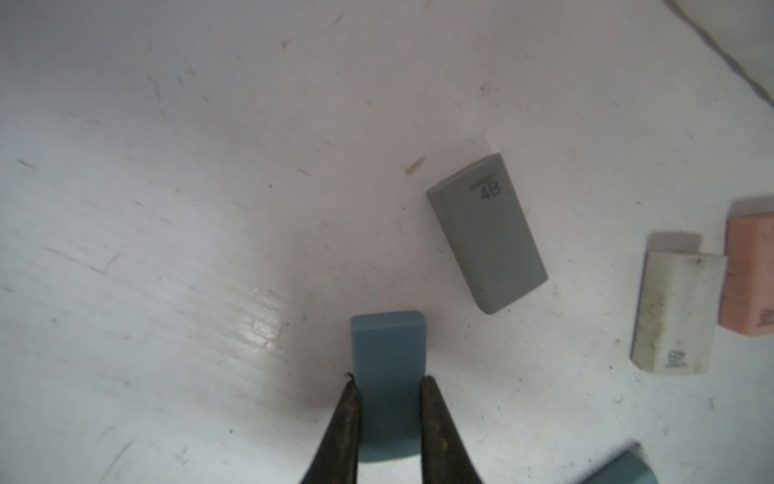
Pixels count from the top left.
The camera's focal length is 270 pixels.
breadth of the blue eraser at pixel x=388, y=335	2.1 centimeters
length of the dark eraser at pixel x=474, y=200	4.4 centimeters
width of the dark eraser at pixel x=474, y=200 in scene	2.5 centimeters
